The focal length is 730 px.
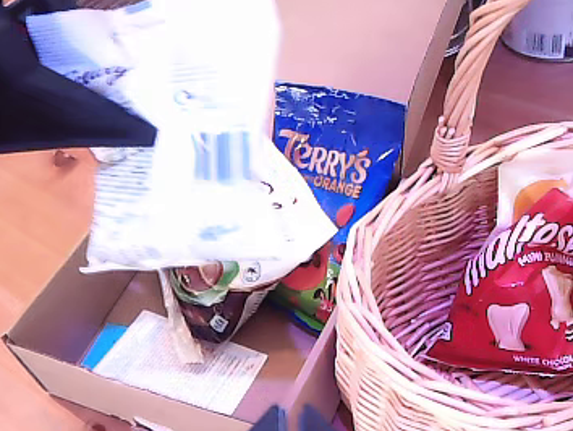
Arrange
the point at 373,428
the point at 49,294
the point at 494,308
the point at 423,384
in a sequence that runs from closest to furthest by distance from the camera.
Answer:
1. the point at 423,384
2. the point at 373,428
3. the point at 494,308
4. the point at 49,294

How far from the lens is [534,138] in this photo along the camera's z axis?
1.345ft

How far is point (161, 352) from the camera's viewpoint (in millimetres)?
502

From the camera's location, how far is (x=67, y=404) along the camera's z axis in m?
0.491

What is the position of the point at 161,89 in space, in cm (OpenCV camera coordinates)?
(-5.7, -5.7, 33.7)

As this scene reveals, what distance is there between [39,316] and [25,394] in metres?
0.069

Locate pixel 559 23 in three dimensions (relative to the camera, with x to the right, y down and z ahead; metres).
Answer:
(0.225, -0.158, 0.626)

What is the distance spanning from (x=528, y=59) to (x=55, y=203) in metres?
0.434

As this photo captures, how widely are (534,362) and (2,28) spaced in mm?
321

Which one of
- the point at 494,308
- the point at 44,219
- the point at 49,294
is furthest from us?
the point at 44,219

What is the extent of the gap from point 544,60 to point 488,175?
11.14 inches

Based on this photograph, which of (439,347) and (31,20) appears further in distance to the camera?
(439,347)

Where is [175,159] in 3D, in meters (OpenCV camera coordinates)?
(-0.050, -0.025, 0.335)

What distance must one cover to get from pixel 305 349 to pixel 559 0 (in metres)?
0.358

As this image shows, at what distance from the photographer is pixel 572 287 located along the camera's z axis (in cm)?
41.5

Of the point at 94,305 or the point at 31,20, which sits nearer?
the point at 31,20

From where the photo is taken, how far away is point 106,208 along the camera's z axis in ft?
1.145

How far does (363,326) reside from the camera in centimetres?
34.1

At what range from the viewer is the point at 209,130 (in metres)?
0.330

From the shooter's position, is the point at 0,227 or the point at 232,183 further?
the point at 0,227

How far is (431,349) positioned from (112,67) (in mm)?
250

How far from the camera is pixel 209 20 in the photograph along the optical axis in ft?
1.080

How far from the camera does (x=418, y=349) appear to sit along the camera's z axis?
1.484ft
